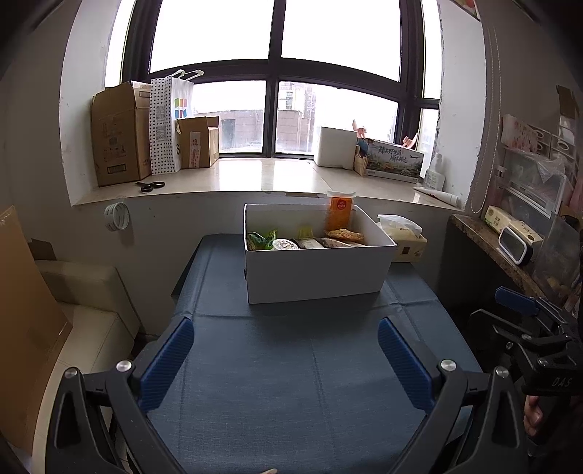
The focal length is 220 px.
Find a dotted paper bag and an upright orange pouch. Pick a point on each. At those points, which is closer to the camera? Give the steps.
Dotted paper bag: at (166, 128), depth ≈ 65.6 cm
Upright orange pouch: at (340, 213), depth ≈ 55.6 cm
Comparison: 55.6 < 65.6
Closer: upright orange pouch
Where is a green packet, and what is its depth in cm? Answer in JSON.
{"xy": [259, 239], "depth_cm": 47.9}
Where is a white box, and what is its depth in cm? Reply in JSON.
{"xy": [334, 148], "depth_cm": 87.7}
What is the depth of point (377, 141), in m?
0.804
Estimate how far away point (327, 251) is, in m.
0.378
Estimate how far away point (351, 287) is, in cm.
44.1
